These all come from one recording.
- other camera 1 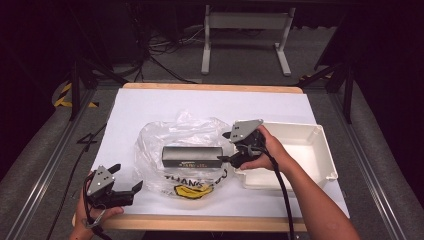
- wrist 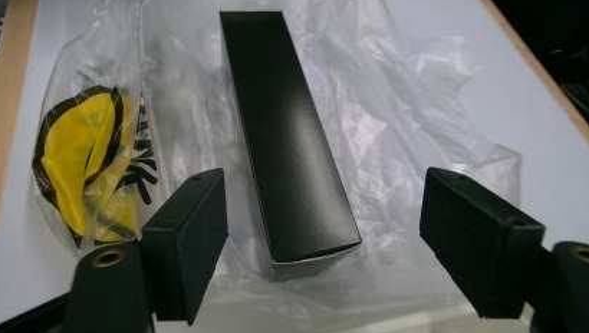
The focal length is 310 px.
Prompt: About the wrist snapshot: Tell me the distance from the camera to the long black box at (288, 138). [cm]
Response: Estimated at 17.9 centimetres.

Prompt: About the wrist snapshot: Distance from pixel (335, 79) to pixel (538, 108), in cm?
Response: Roughly 25.5 centimetres in a straight line.

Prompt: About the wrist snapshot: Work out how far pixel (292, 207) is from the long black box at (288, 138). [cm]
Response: About 4.1 centimetres, straight-line.

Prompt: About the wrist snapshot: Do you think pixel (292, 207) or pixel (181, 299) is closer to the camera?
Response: Pixel (181, 299).

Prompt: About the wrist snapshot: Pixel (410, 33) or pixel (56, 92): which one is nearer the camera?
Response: Pixel (56, 92) is nearer the lens.

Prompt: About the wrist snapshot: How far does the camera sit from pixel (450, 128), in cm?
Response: Close to 23.6 centimetres.

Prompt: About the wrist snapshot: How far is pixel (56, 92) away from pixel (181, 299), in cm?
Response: They're about 22.7 centimetres apart.

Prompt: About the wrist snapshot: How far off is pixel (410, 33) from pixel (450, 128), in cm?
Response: It's about 17.8 centimetres.

